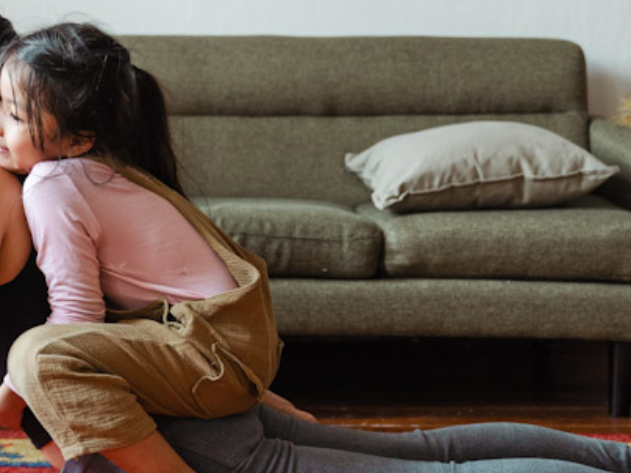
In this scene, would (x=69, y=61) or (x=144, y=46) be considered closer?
(x=69, y=61)

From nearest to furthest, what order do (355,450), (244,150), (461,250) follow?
(355,450), (461,250), (244,150)

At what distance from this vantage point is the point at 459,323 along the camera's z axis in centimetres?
248

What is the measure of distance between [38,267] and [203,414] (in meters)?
0.30

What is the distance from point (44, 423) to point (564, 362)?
1921mm

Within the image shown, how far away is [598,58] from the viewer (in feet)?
11.0

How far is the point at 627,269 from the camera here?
2501 mm

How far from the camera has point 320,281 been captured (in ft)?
8.12

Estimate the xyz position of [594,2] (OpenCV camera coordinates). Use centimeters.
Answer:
(75, -63, 333)

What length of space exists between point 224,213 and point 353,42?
0.84m

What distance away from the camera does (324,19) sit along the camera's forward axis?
130 inches

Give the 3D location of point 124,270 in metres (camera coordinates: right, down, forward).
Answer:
(-0.26, 0.05, 1.62)

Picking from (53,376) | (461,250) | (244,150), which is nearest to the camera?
(53,376)

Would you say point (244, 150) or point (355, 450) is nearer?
point (355, 450)

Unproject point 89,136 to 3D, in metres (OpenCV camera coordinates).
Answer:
(-0.30, -0.13, 1.62)

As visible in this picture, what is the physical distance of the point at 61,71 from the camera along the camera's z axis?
5.05ft

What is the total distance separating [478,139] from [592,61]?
2.66 feet

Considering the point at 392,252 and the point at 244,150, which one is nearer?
the point at 392,252

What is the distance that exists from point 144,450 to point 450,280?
1106 millimetres

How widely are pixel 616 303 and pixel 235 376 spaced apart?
1153mm

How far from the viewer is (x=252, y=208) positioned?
98.2 inches

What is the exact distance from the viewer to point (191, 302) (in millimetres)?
1612

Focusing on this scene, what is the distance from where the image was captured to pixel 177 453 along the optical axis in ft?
5.24
